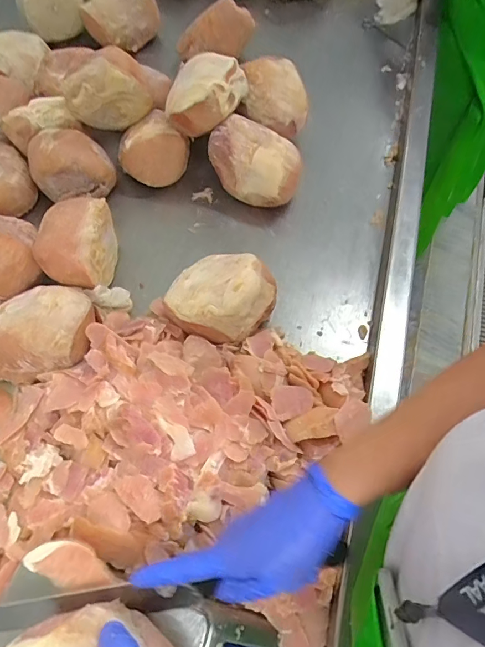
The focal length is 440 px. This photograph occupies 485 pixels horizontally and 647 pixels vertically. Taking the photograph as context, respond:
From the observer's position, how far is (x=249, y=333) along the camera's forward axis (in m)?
0.587

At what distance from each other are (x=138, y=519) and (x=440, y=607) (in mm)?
331

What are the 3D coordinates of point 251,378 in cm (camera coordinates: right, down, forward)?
(1.1, 6.9, 55.2)

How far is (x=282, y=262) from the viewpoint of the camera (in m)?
0.669

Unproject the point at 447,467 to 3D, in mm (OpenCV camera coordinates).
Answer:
(125, 88, 267)

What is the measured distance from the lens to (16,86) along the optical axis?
2.651 feet

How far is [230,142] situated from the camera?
0.680 m

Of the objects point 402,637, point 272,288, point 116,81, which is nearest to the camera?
point 402,637

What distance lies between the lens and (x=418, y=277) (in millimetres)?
1659

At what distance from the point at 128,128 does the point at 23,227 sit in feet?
0.858

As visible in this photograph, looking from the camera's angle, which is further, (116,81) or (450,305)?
(450,305)

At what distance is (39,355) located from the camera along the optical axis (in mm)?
555

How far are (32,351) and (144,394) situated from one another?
153mm

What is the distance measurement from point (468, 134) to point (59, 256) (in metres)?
0.976

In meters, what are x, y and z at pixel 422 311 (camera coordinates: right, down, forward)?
(0.650, -0.045, 1.587)

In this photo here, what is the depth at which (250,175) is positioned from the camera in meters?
0.687

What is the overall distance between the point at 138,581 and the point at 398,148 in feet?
2.431

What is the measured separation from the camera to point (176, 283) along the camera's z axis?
601mm

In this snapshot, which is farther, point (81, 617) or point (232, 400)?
point (232, 400)

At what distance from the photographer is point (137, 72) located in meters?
0.690

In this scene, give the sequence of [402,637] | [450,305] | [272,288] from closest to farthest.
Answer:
[402,637] < [272,288] < [450,305]

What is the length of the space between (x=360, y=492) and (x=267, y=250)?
0.440 m
